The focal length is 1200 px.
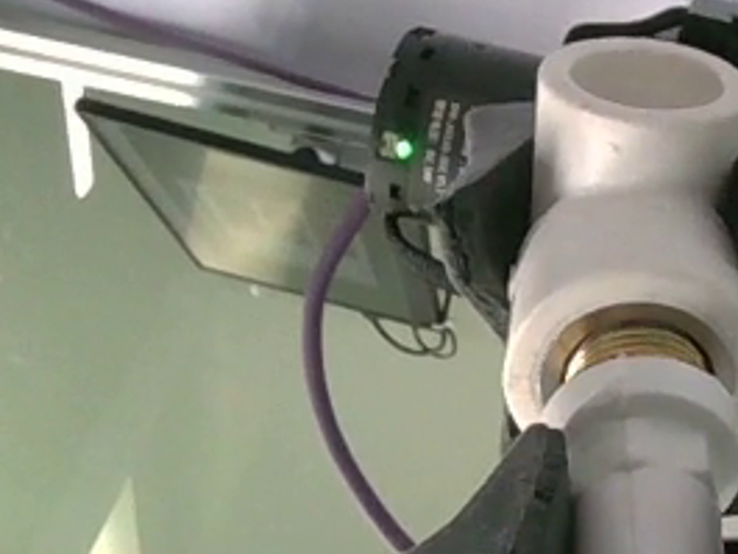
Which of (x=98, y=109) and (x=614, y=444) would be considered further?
(x=98, y=109)

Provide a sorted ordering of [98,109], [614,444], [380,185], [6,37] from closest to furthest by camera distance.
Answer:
1. [614,444]
2. [380,185]
3. [98,109]
4. [6,37]

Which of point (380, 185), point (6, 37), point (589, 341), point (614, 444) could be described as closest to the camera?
point (614, 444)

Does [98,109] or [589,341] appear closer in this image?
[589,341]

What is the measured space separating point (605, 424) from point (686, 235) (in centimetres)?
3.5

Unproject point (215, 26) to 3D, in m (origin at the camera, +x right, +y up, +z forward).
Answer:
(-0.097, 0.170, 0.871)

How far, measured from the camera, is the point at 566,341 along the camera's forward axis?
16.1cm

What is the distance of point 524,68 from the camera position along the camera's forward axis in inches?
13.28

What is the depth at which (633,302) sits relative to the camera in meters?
0.155

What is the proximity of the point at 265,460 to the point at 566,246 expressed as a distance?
1.336 meters

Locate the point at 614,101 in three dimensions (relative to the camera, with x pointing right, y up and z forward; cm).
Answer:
(3.6, 2.5, 17.2)

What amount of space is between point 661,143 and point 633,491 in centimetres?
6.0

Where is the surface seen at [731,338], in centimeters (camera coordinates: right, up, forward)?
(4.7, -0.8, 15.2)

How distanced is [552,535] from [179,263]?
120.8 centimetres

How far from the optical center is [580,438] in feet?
0.465

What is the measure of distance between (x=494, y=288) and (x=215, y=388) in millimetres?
1236

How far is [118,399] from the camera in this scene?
146.8cm

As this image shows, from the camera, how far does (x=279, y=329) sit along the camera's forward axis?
1335mm

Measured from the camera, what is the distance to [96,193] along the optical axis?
4.186ft

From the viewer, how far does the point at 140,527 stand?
5.298 ft

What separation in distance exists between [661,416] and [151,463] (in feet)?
4.698

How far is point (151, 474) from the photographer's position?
1.539 metres

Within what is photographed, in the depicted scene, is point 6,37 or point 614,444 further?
point 6,37
